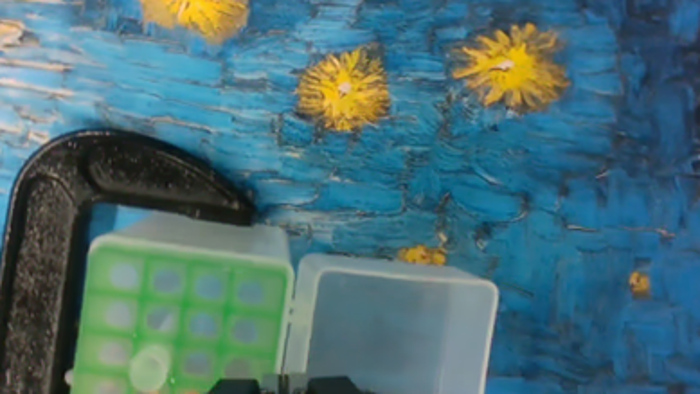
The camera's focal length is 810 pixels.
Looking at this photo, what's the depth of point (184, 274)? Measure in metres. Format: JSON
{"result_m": 0.336}
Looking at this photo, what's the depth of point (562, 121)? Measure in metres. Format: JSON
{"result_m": 0.474}
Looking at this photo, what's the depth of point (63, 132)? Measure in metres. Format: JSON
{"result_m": 0.457}
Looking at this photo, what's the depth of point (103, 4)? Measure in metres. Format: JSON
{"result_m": 0.451}
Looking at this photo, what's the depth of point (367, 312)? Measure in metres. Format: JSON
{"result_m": 0.477}
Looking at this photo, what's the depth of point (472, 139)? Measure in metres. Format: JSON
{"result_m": 0.472}
